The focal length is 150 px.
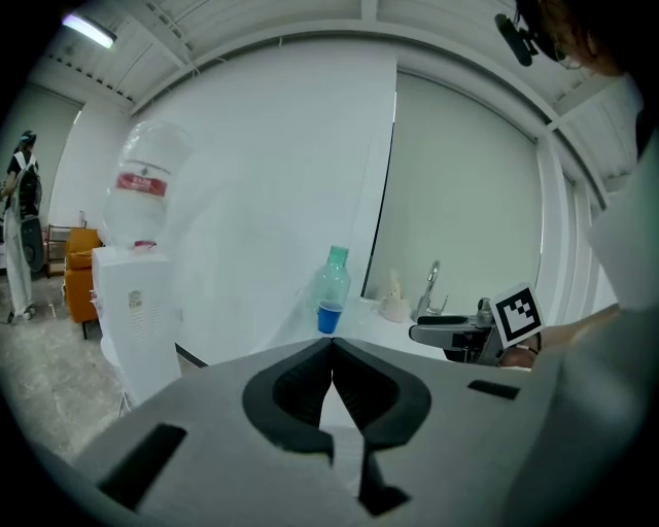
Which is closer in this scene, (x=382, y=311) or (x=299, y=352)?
(x=299, y=352)

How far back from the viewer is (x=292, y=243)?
66.1 centimetres

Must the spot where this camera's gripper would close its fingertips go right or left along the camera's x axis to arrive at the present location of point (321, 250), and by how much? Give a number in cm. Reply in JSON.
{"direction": "left", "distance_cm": 4.4}

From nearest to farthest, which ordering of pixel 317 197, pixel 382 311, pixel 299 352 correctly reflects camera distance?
1. pixel 299 352
2. pixel 382 311
3. pixel 317 197

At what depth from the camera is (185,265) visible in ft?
2.422

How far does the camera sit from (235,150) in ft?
2.195

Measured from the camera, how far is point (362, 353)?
0.268 ft

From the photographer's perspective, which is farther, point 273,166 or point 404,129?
point 404,129

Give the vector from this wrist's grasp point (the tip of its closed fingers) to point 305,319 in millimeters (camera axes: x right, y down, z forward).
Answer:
(-84, 124, 347)

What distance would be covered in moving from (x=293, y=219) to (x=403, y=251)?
1.848ft

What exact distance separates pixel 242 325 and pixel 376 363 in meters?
0.851

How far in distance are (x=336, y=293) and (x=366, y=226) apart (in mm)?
305

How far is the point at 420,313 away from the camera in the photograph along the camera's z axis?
0.565 metres

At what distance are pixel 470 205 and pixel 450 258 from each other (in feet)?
1.192

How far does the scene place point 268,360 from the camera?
0.072 metres

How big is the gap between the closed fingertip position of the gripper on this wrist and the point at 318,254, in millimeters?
551

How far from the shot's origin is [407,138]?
0.734m

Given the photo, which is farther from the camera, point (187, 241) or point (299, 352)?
point (187, 241)

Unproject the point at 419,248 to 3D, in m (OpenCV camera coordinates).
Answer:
(0.473, -0.072, 0.757)

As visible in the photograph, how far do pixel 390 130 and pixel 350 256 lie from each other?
648mm

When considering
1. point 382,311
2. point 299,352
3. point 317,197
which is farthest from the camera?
point 317,197

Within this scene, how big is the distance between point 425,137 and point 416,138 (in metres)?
0.071

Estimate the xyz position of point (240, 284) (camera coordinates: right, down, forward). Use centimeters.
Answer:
(-44.2, 11.1, 70.0)

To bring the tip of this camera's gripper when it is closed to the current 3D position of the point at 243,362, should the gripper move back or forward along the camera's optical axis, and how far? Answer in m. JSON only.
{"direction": "back", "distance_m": 0.042}

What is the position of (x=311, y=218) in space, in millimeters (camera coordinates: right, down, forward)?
(-80, -185, 646)

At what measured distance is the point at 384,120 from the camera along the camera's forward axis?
0.585 meters

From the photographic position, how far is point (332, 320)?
1.349 ft
